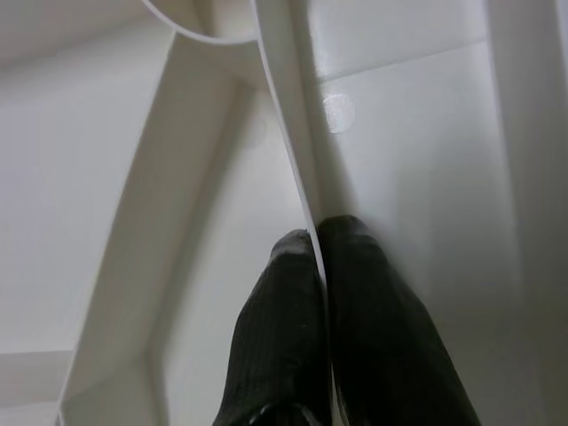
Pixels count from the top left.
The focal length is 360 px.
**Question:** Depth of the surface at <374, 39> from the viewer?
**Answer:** 102 millimeters

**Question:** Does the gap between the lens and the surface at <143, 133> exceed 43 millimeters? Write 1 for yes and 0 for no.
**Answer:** 1

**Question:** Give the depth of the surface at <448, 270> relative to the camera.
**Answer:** 98 millimeters

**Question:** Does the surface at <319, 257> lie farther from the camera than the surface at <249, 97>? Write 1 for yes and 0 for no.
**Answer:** 0

